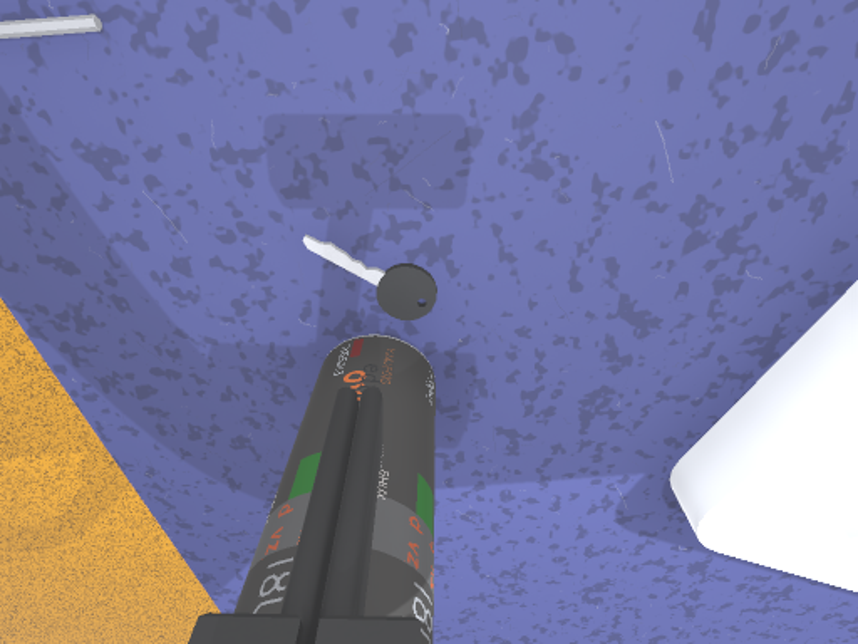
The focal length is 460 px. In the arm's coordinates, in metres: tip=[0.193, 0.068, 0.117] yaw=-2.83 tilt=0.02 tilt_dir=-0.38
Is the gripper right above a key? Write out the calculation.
Key: pixel (389, 284)
Going straight down, the gripper lands at: (385, 296)
Error right in the picture ≈ 0.002 m
Error up in the picture ≈ 0.006 m
Picture right, in the arm's axes = (cos(yaw), sin(yaw)) = (cos(-2.83), sin(-2.83)) = (-0.952, -0.307)
Picture up, in the arm's axes = (-sin(yaw), cos(yaw)) = (0.307, -0.952)
Move = error right * picture right + error up * picture up = 0.002 * (-0.952, -0.307) + 0.006 * (0.307, -0.952) = (0.000, -0.006) m
Goal = tip + move = (0.193, 0.068) + (0.000, -0.006) = (0.193, 0.062) m
Length of the move = sqrt(0.000^2 + (-0.006)^2) = 0.006 m
Lined up (within 0.02 m)? 0.006 < 0.02, so yes
